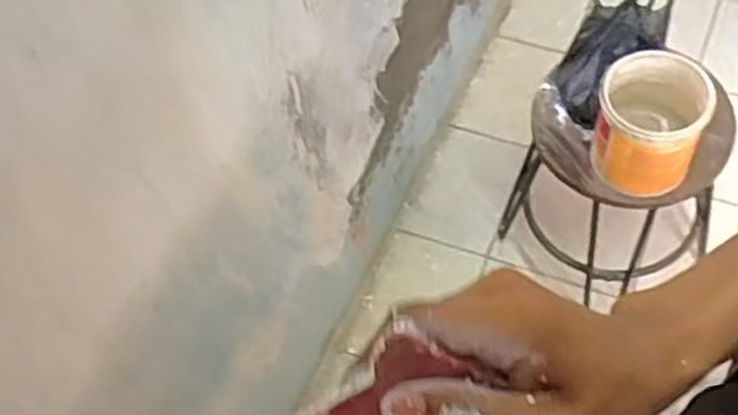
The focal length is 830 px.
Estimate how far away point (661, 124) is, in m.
1.15
